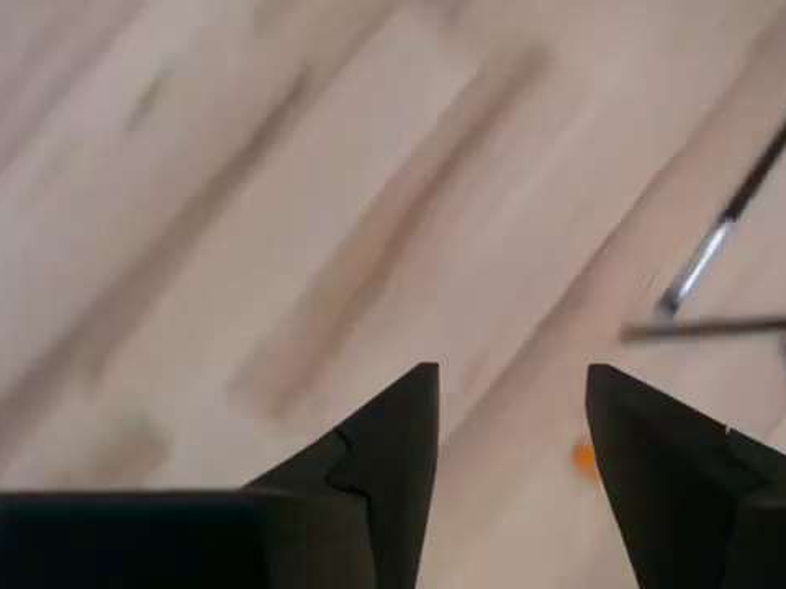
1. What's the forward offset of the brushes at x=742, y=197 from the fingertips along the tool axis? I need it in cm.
roughly 16.5 cm
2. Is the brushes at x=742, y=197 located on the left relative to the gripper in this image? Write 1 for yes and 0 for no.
0
